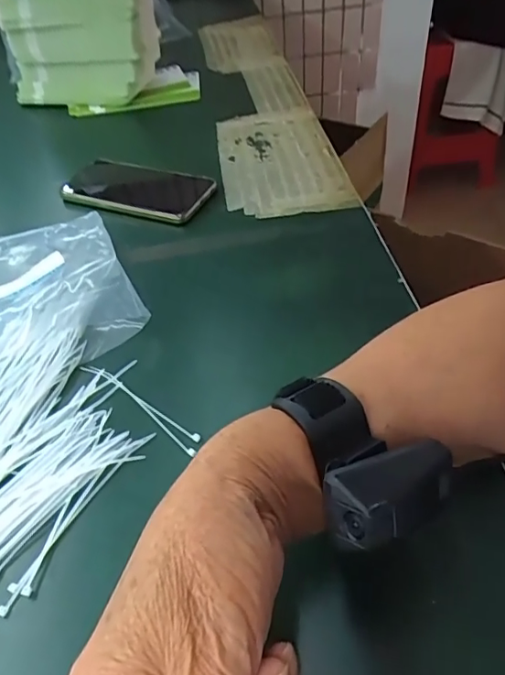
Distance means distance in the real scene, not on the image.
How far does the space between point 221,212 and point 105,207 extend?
0.406ft

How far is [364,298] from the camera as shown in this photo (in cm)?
41.7

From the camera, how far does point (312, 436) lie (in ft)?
0.796

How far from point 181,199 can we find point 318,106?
0.974 metres

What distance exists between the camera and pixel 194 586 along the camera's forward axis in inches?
7.29

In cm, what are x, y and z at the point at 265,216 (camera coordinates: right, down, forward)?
(1.3, -11.9, 51.5)

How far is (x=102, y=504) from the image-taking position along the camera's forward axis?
31.7cm

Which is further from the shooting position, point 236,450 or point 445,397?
point 445,397

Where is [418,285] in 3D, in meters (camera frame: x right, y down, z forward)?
(0.310, -0.097, 0.972)

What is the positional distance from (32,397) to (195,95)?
532 millimetres

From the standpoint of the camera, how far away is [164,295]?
462 mm

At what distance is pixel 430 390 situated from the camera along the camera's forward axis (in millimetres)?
271

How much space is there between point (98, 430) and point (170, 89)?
58.0 cm

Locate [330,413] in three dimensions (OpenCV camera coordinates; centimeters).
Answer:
(3.7, 3.6, 24.7)

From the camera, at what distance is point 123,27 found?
64.1 cm

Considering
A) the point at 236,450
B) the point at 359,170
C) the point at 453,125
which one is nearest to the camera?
the point at 236,450

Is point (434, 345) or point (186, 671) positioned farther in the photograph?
point (434, 345)

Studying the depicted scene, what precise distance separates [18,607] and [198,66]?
2.525 feet

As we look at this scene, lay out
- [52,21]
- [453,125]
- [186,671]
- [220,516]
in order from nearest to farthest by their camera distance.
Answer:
[186,671] → [220,516] → [52,21] → [453,125]

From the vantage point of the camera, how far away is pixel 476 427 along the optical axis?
0.926 ft

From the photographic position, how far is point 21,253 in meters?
0.487

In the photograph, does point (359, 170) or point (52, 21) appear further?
point (359, 170)

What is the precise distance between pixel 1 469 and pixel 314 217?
13.61 inches
